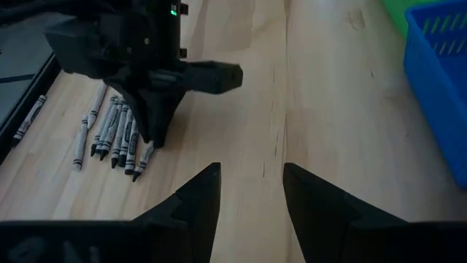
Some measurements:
How much more must the gripper move forward for its fingers to be level with the grey crayon at column 82, row 136, in millimeters?
Answer:
The forward offset of the grey crayon at column 82, row 136 from the gripper's fingertips along the approach axis is 184 mm.
how far should the hand go to the side and up or down to be in front of the blue tray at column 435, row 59
(in millimeters)
Answer:
Relative to where the gripper currently aims, the blue tray lies 131 mm right and 48 mm up.
Which way should I jog the tool to line it up with the grey crayon at column 82, row 136, left or right?
Answer:
To center on the grey crayon at column 82, row 136, the arm must translate left.
How far should I advance the hand so its fingertips are level with the blue tray, in millimeters?
Answer:
The approach-axis offset between the TCP and the blue tray is 77 mm.
